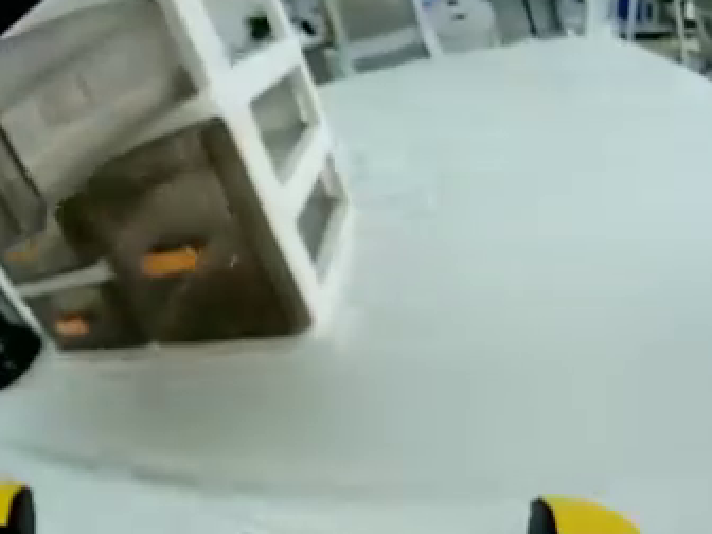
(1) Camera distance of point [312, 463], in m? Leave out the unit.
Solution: 0.189
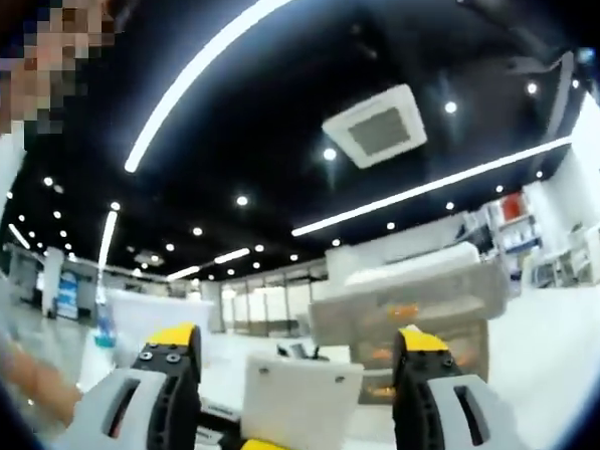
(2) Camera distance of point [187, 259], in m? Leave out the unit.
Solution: 5.199
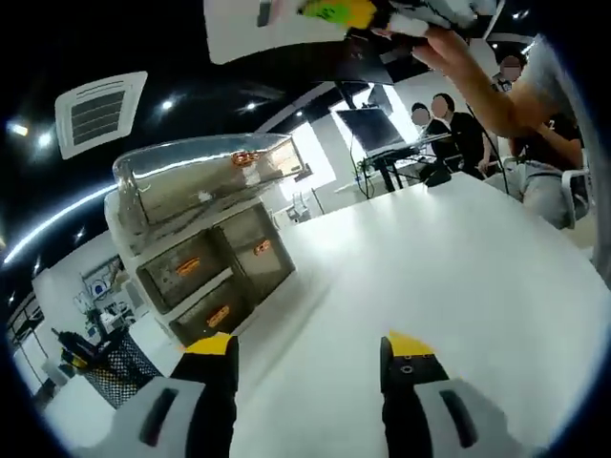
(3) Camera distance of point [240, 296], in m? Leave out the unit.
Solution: 0.252
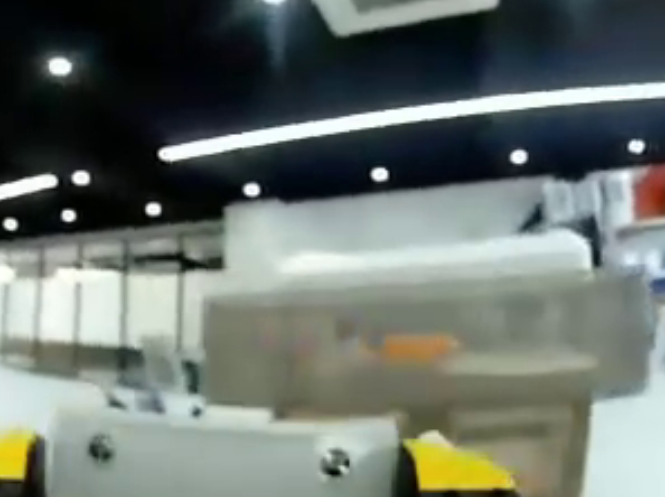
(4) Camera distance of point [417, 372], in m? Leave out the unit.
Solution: 0.206
